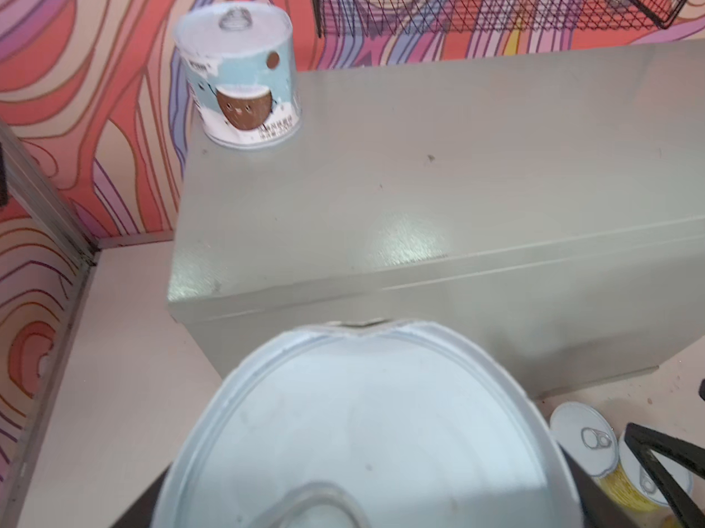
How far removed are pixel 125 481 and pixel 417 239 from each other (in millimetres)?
472

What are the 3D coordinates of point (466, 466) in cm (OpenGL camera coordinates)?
(2.2, -3.6, -7.4)

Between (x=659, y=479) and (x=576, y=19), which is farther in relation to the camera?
(x=576, y=19)

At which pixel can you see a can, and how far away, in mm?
(362, 453), 74 mm

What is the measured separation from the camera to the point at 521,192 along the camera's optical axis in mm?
240

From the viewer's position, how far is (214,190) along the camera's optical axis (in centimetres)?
24.1

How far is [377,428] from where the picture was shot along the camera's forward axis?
0.076 metres

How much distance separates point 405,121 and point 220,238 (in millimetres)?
162

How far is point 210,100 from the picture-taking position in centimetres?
24.0

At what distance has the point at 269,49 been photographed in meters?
0.221

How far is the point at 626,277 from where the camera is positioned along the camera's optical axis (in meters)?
0.275

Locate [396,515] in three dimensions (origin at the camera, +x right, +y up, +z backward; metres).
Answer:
(0.008, -0.043, -0.071)

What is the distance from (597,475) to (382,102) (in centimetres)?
43.1

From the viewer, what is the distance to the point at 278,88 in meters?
0.241

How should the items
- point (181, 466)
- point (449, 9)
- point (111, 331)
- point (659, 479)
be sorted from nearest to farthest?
point (181, 466), point (659, 479), point (449, 9), point (111, 331)

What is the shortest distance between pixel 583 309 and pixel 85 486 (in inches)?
22.52

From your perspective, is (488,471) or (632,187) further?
(632,187)

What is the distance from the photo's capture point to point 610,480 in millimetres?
434
